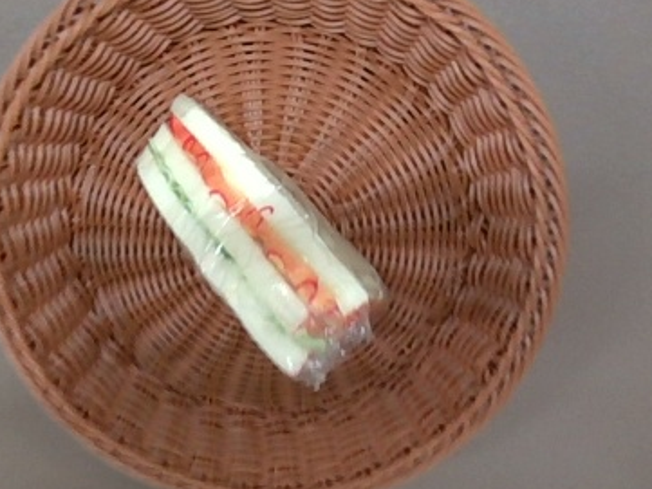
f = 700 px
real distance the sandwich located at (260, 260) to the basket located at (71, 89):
14 cm
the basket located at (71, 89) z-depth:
34 cm
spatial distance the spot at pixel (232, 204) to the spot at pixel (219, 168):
2 cm
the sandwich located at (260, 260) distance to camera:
29 cm
